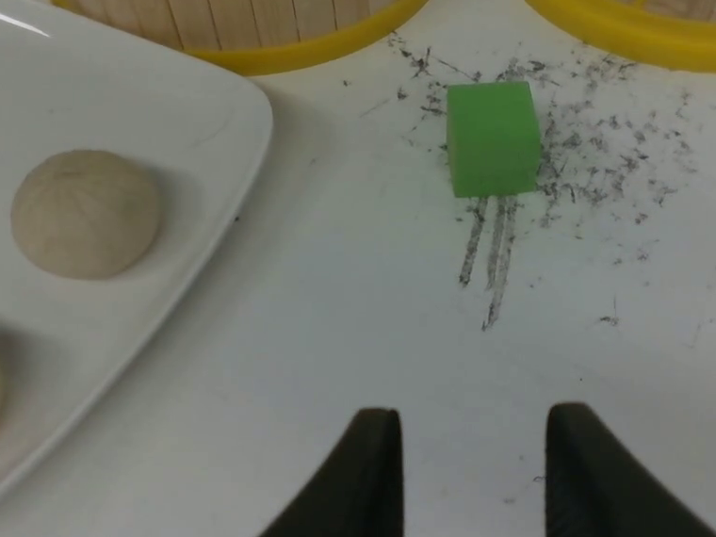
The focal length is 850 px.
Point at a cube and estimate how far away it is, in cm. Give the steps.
Location: (492, 114)
Edges: (489, 83), (497, 195)
Size in the image = √((497 - 489)² + (195 - 83)²) = 112 px
Physical size ≈ 4.7 cm
Distance from the camera = focal length × physical size / size in the image = 850 × 4.7 / 112 = 35.7 cm
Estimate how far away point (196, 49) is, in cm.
39.5
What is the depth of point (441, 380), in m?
0.32
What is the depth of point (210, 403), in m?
0.31
